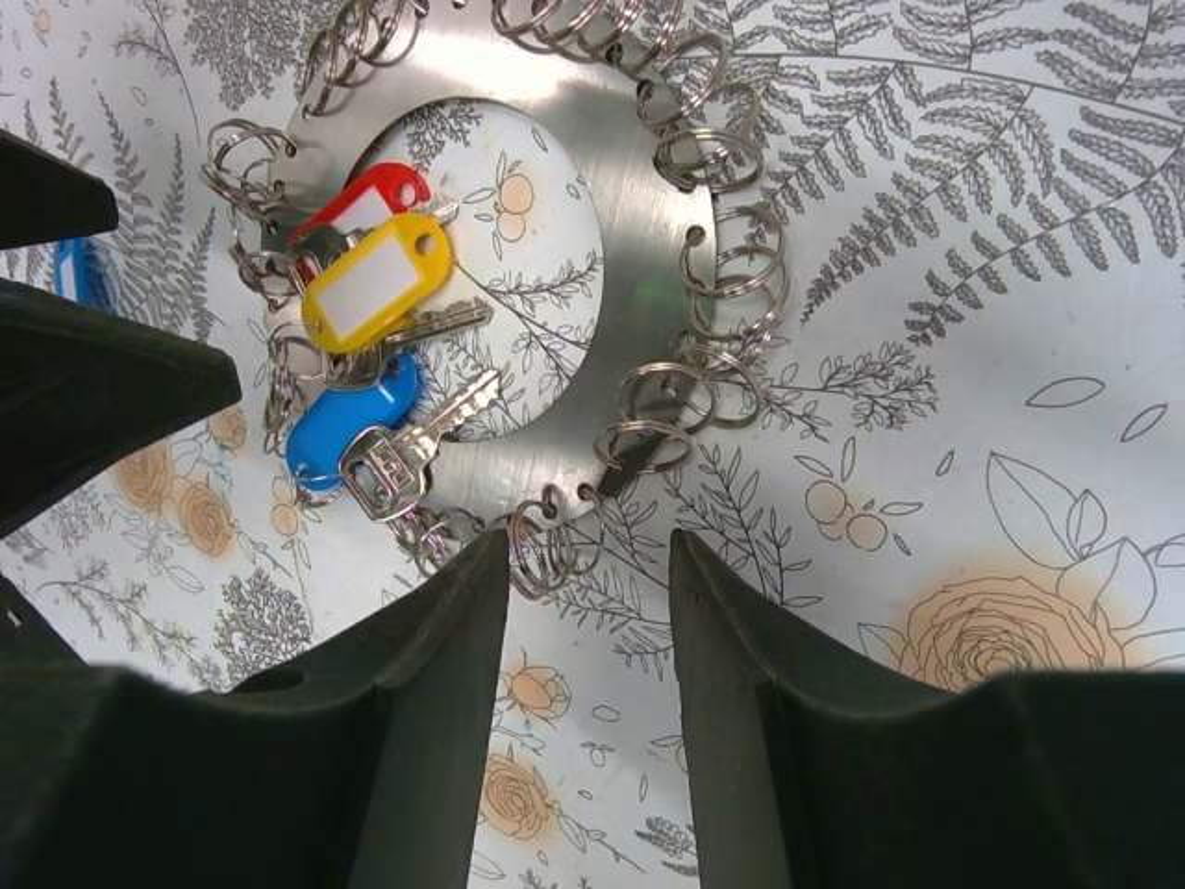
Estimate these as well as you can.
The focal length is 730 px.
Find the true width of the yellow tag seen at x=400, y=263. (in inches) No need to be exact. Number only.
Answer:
1
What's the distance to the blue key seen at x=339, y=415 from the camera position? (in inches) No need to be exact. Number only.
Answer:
8
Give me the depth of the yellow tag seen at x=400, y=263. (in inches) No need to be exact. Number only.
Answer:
8
